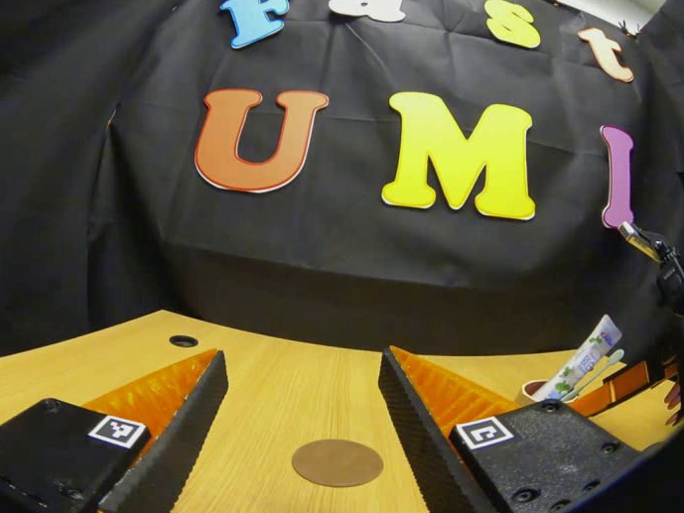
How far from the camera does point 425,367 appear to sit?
0.434ft

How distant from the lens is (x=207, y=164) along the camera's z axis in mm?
653

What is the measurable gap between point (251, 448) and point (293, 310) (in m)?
0.400

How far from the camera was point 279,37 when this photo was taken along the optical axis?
66.5 centimetres

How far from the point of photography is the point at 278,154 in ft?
2.176

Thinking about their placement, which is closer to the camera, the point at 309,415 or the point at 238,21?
the point at 309,415

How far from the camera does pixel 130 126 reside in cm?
62.4

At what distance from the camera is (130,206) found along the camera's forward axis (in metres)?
0.658

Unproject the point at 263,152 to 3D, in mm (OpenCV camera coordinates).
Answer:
(-175, -266, 666)

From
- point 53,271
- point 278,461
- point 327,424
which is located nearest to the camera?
point 278,461

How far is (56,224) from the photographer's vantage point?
0.561 m

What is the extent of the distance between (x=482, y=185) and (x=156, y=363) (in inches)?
31.38

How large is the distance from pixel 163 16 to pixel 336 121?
0.839 m

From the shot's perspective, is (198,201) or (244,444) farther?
(198,201)

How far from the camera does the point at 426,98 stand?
2.164 ft

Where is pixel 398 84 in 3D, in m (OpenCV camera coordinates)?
(0.149, -0.468, 0.662)

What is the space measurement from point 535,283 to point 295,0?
44.46 inches
